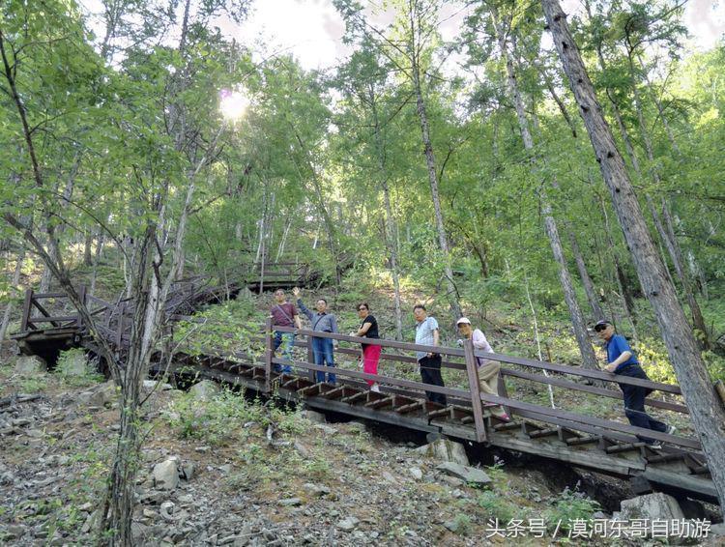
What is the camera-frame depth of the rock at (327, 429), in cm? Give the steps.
Edges: (315, 423), (334, 434)
Actual span across the line of sight ≈ 35.8 cm
Span in pixels = √((334 − 315)² + (434 − 423)²) = 22 px
Focal length ≈ 410 px
Distance from the camera = focal length × actual span / span in pixels = 410 × 35.8 / 22 = 667.2 cm
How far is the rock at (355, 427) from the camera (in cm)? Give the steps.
Edges: (347, 428), (366, 430)
Actual span across the line of sight ≈ 34.7 cm
Span in pixels = √((366 − 347)² + (430 − 428)²) = 19 px
Distance from the camera = focal length × actual span / span in pixels = 410 × 34.7 / 19 = 748.8 cm
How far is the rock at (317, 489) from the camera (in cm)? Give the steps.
Edges: (304, 487), (330, 489)
Actual span across the line of sight ≈ 31.0 cm
Span in pixels = √((330 − 304)² + (489 − 487)²) = 26 px
Distance from the camera = focal length × actual span / span in pixels = 410 × 31.0 / 26 = 488.8 cm
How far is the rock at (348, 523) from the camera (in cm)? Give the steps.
Edges: (337, 523), (358, 523)
Actual span across the line of sight ≈ 21.9 cm
Span in pixels = 358 − 337 = 21 px
Distance from the camera = focal length × actual span / span in pixels = 410 × 21.9 / 21 = 427.6 cm
